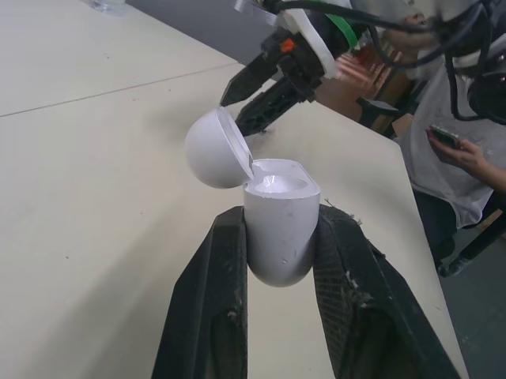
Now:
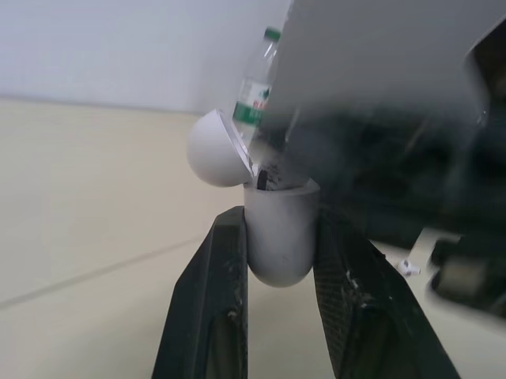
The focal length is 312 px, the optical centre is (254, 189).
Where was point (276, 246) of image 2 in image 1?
moved
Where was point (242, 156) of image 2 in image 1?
moved
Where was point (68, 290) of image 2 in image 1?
out of view
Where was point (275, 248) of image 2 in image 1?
moved
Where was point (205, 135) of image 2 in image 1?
moved
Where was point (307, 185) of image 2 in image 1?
moved
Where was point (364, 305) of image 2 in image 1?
on the gripper
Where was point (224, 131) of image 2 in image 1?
moved
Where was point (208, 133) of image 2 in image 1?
moved
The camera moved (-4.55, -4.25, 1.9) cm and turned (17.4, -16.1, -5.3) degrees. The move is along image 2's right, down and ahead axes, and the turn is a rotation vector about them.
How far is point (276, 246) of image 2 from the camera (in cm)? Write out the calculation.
Same point in image 1: it moved, so can't triangulate
Estimated depth ~ 8.0 cm
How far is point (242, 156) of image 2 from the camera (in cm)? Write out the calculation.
Same point in image 1: it moved, so can't triangulate
Estimated depth ~ 7.7 cm
